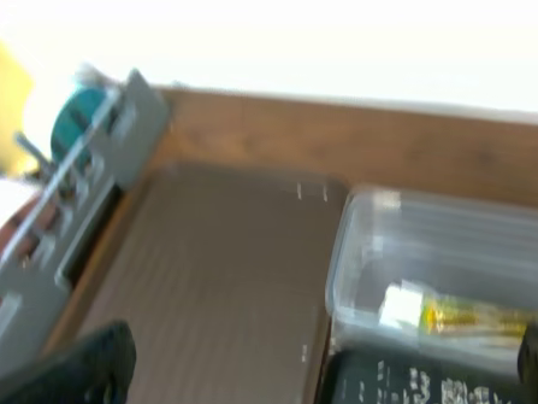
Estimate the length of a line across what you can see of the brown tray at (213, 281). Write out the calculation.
Actual span ≈ 28.3 cm
Edges: (99, 286), (327, 318)
Apparent span = √((327 − 99)² + (318 − 286)²) = 230 px
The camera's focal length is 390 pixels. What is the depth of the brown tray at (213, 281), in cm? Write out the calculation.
Depth = focal length × actual span / apparent span = 390 × 28.3 / 230 = 48.0 cm
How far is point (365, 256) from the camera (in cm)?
45.9
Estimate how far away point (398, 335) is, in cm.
36.4
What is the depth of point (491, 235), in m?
0.405
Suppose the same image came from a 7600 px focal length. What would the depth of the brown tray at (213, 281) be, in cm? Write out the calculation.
Depth = focal length × actual span / apparent span = 7600 × 28.3 / 230 = 935.1 cm
